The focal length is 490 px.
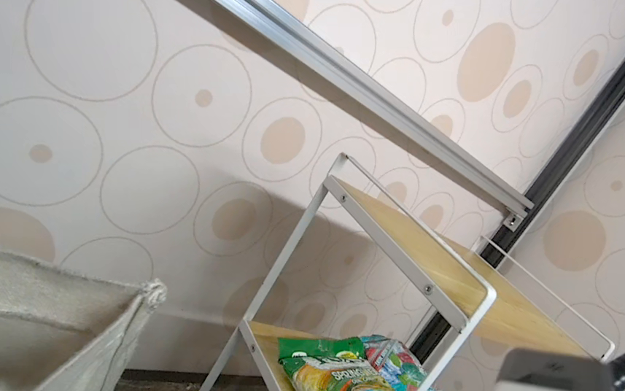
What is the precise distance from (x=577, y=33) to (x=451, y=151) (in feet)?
0.906

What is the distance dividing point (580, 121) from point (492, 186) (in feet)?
0.755

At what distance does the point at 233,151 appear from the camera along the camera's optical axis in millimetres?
566

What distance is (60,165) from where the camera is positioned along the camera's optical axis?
47.8 cm

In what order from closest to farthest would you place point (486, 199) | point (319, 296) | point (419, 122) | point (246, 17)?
point (246, 17) → point (419, 122) → point (319, 296) → point (486, 199)

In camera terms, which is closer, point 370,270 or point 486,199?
point 370,270

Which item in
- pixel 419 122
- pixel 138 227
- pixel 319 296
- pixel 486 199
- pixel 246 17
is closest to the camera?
pixel 246 17

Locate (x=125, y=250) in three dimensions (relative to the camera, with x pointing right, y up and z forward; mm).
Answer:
(-209, -60, 558)

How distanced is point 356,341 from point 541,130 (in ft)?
1.680

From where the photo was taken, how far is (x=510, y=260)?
3.057ft

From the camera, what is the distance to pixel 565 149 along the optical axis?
2.907ft

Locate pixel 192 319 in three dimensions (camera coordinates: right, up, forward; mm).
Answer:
(-160, -159, 660)

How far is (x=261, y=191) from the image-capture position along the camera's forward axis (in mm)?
616

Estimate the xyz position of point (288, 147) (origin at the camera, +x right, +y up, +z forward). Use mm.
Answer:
(-28, 52, 602)

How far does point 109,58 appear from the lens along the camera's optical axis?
454 millimetres

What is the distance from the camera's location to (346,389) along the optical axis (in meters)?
0.446

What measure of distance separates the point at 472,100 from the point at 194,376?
1.767ft

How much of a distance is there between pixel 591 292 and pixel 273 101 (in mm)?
636

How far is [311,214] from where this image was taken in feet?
1.617

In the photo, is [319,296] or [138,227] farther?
[319,296]

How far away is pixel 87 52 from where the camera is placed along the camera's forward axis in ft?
1.452

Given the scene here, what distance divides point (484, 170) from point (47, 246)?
606mm

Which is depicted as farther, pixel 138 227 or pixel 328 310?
pixel 328 310
